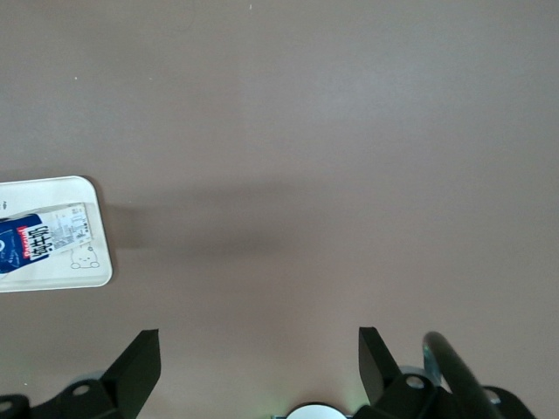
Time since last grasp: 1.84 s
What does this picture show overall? A plain greyish-brown surface with a blue and white packet on a white tray at the left, and black gripper parts along the bottom edge.
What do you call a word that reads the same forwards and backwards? A palindrome
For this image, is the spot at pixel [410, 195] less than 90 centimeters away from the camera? Yep
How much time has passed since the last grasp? It has been 1.84 s since the last grasp.
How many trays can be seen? There is one tray.
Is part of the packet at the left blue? Yes, it is.
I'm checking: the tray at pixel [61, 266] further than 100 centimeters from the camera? Nope
